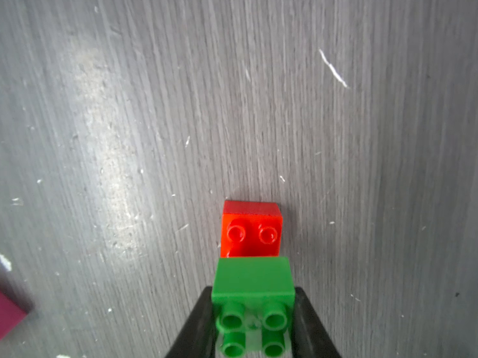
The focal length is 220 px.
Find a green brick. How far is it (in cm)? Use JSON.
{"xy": [254, 294], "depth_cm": 7.6}
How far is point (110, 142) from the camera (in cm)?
11.5
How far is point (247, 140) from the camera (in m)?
0.120
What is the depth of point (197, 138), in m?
0.118
